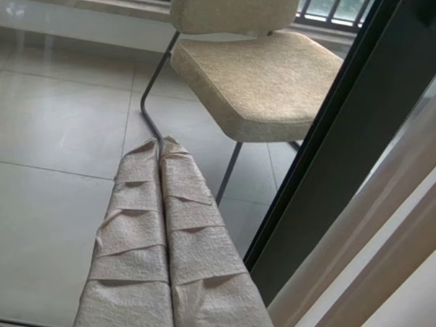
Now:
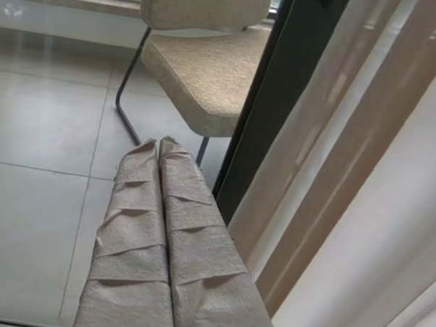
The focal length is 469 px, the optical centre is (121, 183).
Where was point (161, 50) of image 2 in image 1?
[192, 54]
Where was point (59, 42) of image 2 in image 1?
[82, 45]
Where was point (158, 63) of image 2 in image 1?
[189, 68]
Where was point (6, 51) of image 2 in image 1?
[29, 54]
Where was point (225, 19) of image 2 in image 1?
[252, 24]
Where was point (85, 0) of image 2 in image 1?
[109, 3]
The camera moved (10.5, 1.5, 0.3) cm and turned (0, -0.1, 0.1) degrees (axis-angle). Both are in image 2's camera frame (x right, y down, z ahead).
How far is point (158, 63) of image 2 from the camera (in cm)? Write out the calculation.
Match in image 1: (189, 68)
Lens distortion: small
Without the rotation = (189, 68) rotated by (0, 0.1, -0.1) degrees = (190, 68)
Shift in x = 190 - 158 = 32 px
Pixels from centre = 190 - 121 = 69 px
Depth = (focal length * move right - pixels from centre * move ahead) / shift = (469 * 10.5 - 69 * 0.3) / 32 = (4924.5 - 20.7) / 32 = 4903.8 / 32 = 153.2 cm
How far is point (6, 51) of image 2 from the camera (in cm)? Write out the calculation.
Match in image 1: (29, 54)
Lens distortion: small
Without the rotation = (29, 54) rotated by (0, 0.1, -0.1) degrees = (30, 54)
Shift in x = 30 - 6 = 24 px
Pixels from centre = 30 - 121 = -91 px
Depth = (focal length * move right - pixels from centre * move ahead) / shift = (469 * 10.5 - (-91) * 0.3) / 24 = (4924.5 - (-27.3)) / 24 = 4951.8 / 24 = 206.3 cm
